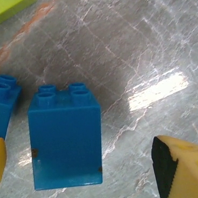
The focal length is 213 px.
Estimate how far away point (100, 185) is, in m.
0.133
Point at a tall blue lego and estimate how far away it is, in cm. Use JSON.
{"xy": [66, 141], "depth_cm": 9.3}
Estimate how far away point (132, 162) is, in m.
0.133
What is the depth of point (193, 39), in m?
0.124
